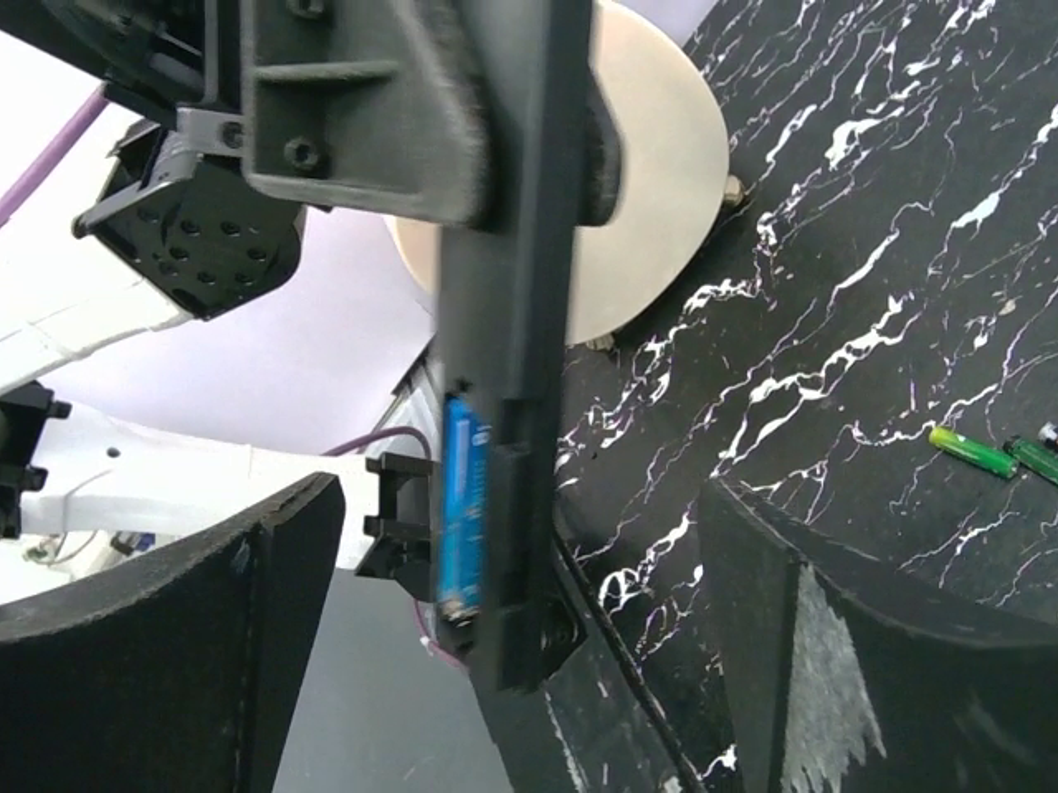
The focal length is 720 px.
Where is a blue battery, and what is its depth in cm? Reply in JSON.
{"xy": [467, 430], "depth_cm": 12.5}
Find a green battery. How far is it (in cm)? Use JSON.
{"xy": [987, 458], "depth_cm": 35.0}
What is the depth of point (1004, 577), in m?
0.336
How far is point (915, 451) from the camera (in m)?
0.388
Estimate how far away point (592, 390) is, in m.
0.595
